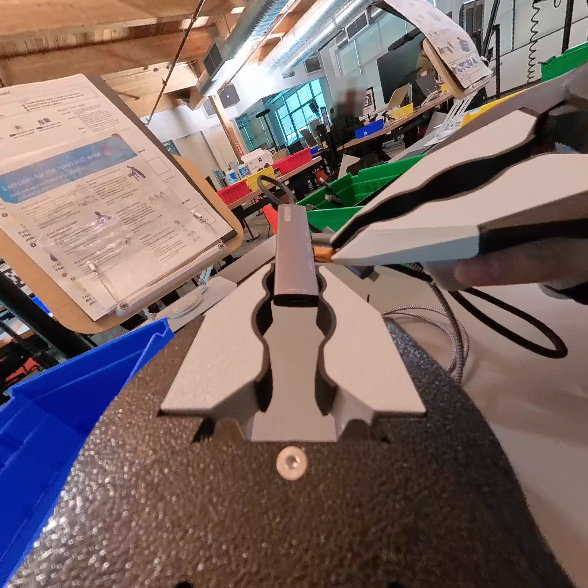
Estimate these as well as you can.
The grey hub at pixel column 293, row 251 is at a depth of 14cm.
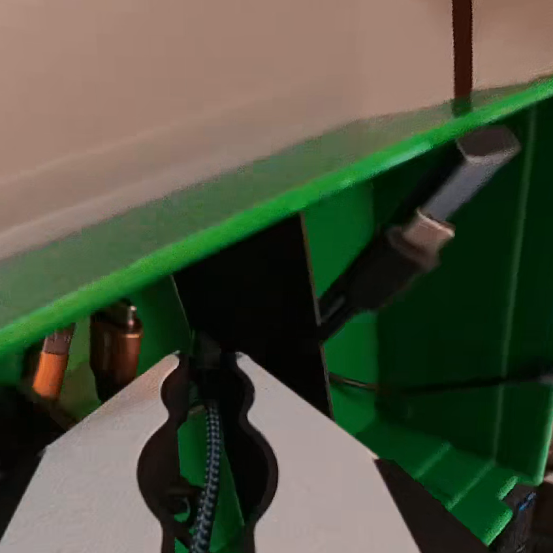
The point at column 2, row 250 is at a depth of 17cm.
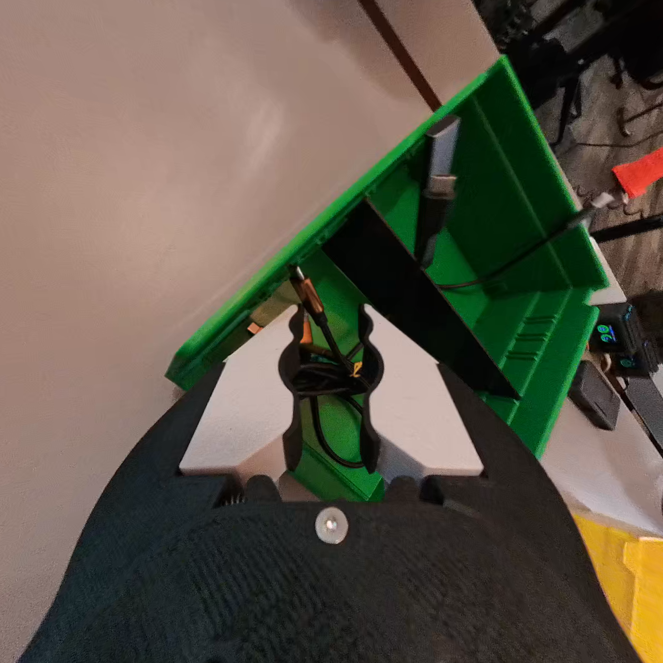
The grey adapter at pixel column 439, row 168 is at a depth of 17cm.
